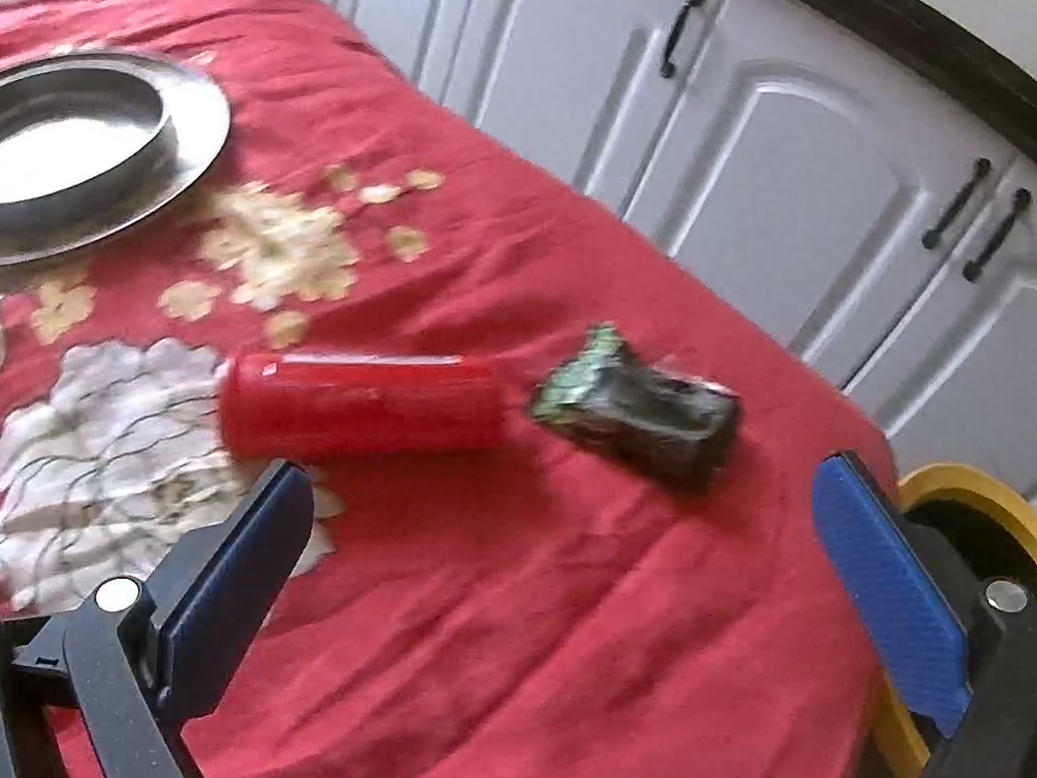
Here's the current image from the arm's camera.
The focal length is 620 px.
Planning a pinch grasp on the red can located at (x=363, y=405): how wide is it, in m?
Maybe 0.033 m.

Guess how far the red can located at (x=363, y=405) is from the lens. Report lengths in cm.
Approximately 17.8 cm.

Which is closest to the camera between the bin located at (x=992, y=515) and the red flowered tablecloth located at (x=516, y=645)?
The red flowered tablecloth, I think.

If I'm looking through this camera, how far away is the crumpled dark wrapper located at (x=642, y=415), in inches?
8.7 in or so.

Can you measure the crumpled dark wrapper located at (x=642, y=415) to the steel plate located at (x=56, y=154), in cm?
Looks like 30.3 cm.

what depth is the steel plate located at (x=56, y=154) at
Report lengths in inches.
Around 8.9 in.

